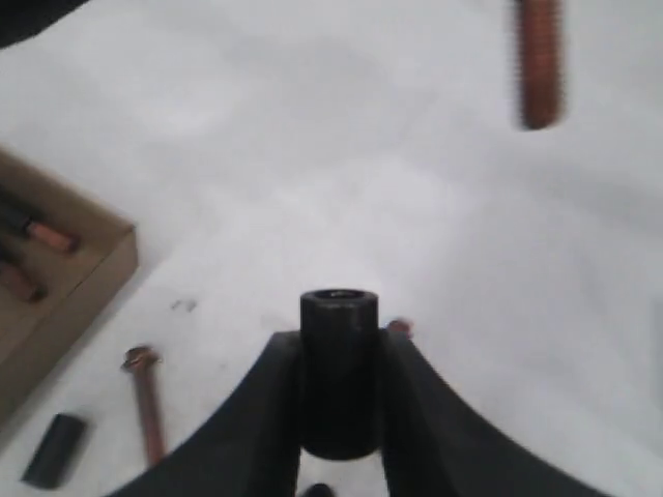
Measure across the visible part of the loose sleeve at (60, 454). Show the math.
Actual size ≈ 2.1 cm
Edges: (40, 443), (73, 461)
Apparent size = √((73 − 40)² + (461 − 443)²) = 38 px
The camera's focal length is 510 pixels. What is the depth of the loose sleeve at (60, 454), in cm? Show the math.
Distance = focal length × actual size ÷ apparent size = 510 × 2.1 ÷ 38 = 28.2 cm
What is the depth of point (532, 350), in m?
0.449
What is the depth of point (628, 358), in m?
0.464
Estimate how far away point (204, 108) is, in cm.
53.4
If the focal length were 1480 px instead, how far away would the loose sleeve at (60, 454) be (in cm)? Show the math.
Distance = focal length × actual size ÷ apparent size = 1480 × 2.1 ÷ 38 = 81.8 cm
